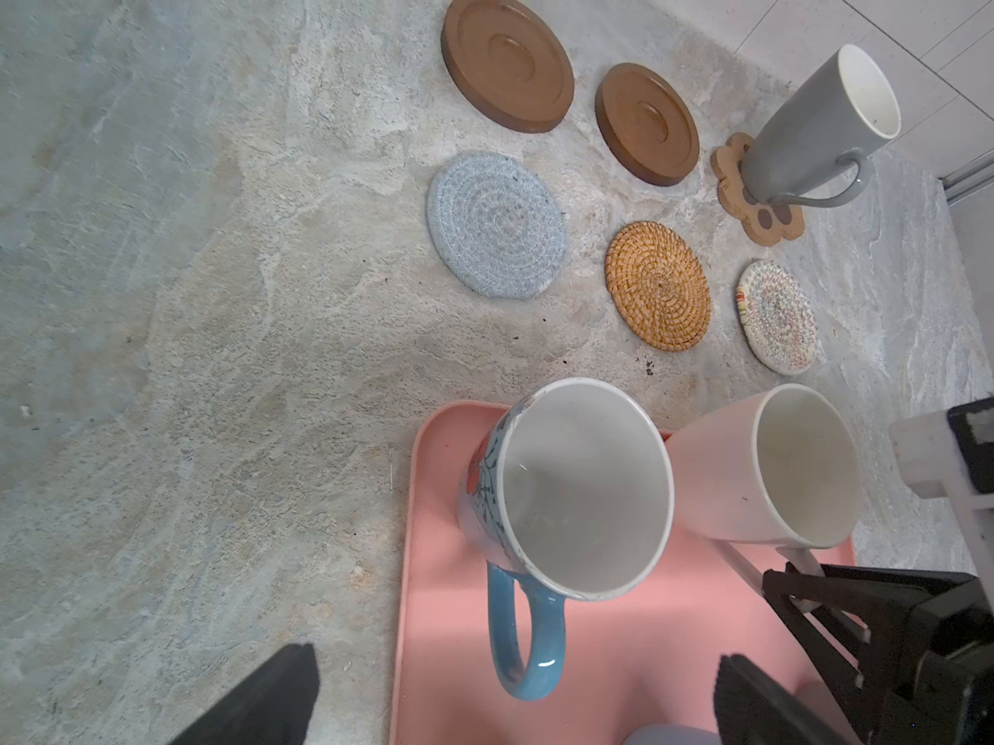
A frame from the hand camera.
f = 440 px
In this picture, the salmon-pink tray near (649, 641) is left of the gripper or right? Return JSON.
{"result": "right"}
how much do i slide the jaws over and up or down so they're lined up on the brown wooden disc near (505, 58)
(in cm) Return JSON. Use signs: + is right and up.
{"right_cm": -0.4, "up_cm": 16.8}
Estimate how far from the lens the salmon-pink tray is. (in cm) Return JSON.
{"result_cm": 29.1}
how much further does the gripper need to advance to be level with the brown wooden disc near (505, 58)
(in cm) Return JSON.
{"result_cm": 36.5}
